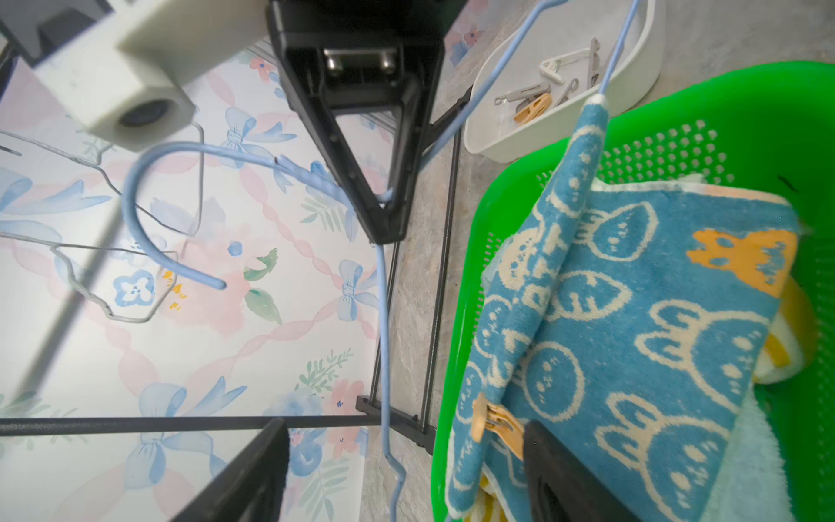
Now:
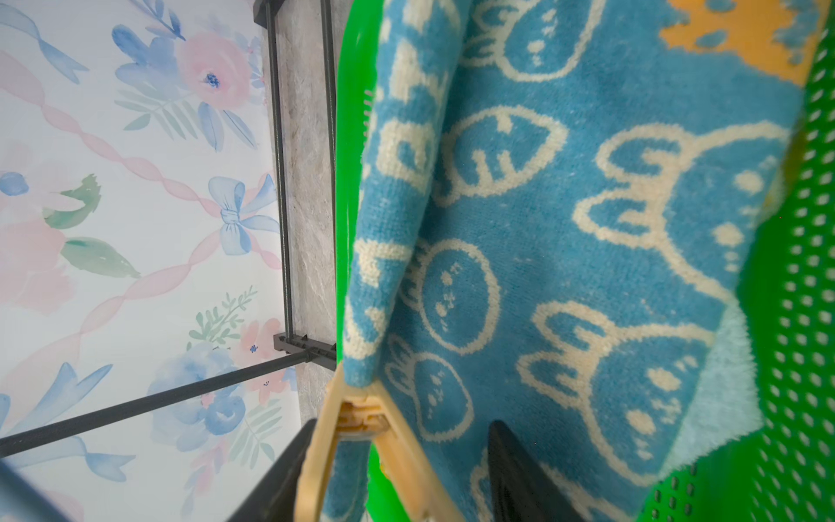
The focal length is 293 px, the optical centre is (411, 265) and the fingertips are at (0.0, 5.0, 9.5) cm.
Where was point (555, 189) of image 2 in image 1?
[623, 325]
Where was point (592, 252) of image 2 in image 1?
[646, 366]
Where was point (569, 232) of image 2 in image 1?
[632, 352]
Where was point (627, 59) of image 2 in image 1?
[667, 263]
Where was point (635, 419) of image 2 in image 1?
[676, 478]
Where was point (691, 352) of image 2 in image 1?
[712, 439]
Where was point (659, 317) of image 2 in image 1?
[690, 412]
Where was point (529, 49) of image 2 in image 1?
[609, 241]
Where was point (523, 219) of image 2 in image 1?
[602, 338]
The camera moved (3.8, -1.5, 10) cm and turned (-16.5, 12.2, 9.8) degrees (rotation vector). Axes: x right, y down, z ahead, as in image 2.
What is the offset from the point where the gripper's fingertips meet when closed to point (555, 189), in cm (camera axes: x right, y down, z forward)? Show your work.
In image 1: (623, 325)
Lens distortion: small, but non-square pixels can throw off triangulation
Depth by eye ≈ 10.8 cm
Right of the camera ≈ 5.3 cm
Down from the camera ≈ -2.6 cm
From the fingertips = (right, down, depth) - fingertips = (5.3, -2.6, 10.8) - (0.0, 5.0, 9.5) = (5.3, -7.6, 1.3) cm
Between the fingers? no
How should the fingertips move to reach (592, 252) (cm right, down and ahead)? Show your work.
In image 1: (646, 366)
Lens distortion: small
Corrected for the turn = (646, 366) rotated by (16.5, -12.2, -9.8) degrees = (556, 242)
Parallax in x = 556 - 592 = -36 px
Pixels from centre = 556 - 411 = 145 px
Depth = (focal length × move right - pixels from centre × move ahead) / parallax = (293 × 3.8 - 145 × 10) / (-36) = (1113.4 - 1450) / (-36) = -336.6 / (-36) = 9.4 cm
Right of the camera = (x - centre x) × depth / focal length = (592 - 411) × 9.4 / 293 = 5.8 cm
Down from the camera = (y - centre y) × depth / focal length = (252 - 265) × 9.4 / 293 = -0.4 cm
From the fingertips = (right, down, depth) - fingertips = (5.8, -0.4, 9.4) - (0.0, 5.0, 9.5) = (5.8, -5.4, -0.1) cm
Between the fingers? no
